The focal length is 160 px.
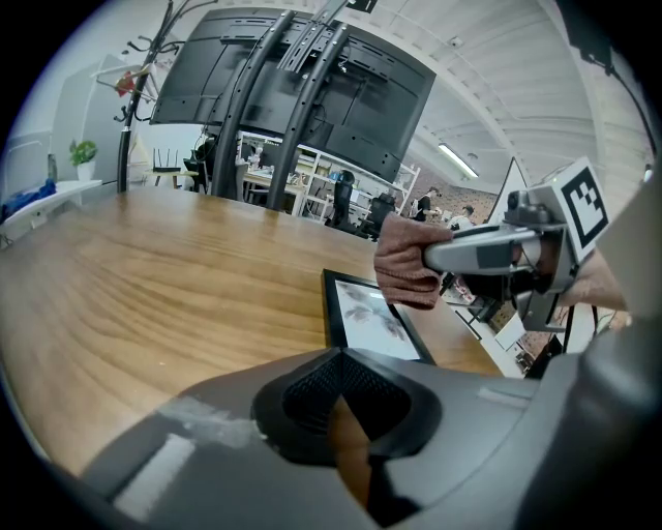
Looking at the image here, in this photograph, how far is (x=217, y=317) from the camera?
0.110m

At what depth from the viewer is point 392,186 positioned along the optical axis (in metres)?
3.075

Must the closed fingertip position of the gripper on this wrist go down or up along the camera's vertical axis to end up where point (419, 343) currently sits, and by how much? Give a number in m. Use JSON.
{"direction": "down", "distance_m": 0.030}

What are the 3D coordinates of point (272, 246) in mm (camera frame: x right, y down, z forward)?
(-107, -37, 255)

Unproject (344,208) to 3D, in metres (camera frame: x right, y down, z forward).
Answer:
(0.122, -0.758, 1.892)

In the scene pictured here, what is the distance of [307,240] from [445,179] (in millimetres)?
4655

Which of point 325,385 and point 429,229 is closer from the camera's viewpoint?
point 325,385

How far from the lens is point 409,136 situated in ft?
1.758

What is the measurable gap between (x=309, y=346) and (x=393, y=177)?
0.740 meters

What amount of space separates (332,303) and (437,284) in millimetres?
108

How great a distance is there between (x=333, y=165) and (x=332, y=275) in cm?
329.5

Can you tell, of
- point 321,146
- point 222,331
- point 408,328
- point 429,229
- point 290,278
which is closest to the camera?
point 222,331

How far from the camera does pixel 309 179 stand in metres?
2.551

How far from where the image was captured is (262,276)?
17.8 cm

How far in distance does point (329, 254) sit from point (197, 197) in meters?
0.451

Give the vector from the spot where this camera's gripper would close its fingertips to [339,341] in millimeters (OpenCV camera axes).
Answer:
(-4, 10, 20)

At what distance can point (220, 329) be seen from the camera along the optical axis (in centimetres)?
10.3

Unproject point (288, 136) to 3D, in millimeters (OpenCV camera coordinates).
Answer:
(-144, -404, 381)

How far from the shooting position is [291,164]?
445 millimetres

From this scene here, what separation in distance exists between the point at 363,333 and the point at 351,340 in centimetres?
1.8

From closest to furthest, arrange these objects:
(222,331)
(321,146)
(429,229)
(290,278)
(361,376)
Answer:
(361,376) → (222,331) → (429,229) → (290,278) → (321,146)

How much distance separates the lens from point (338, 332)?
135 millimetres

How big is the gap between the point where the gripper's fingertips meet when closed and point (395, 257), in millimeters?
89

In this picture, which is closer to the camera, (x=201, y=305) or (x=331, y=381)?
(x=331, y=381)

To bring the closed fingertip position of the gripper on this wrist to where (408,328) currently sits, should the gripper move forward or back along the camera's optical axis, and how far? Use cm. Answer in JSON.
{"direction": "forward", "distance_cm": 6.1}

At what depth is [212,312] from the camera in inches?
4.41

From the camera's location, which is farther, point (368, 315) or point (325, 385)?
point (368, 315)
